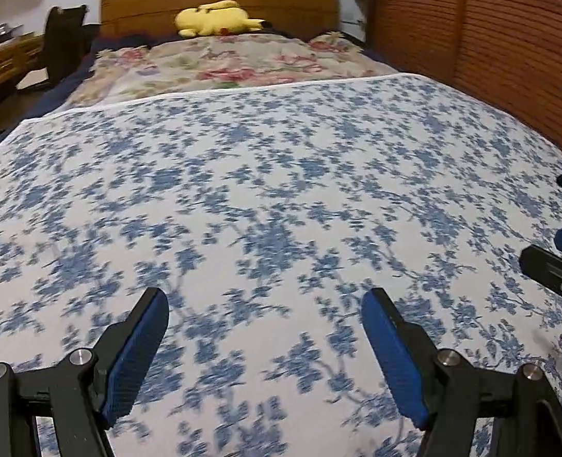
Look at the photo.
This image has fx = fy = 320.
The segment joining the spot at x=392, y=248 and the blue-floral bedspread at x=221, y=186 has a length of 22.2 centimeters.
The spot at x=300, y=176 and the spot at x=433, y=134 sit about 34.1 centimeters from each other.
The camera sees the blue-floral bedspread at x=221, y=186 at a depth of 40.1 centimeters.
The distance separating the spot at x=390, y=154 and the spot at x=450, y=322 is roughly 32.9 centimeters.
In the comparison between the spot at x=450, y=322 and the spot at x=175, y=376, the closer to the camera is the spot at x=175, y=376.
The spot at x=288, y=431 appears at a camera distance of 17.2 centimeters.
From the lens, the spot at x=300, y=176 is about 43.2 centimeters away.
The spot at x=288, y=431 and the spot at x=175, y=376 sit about 8.6 centimeters from each other.
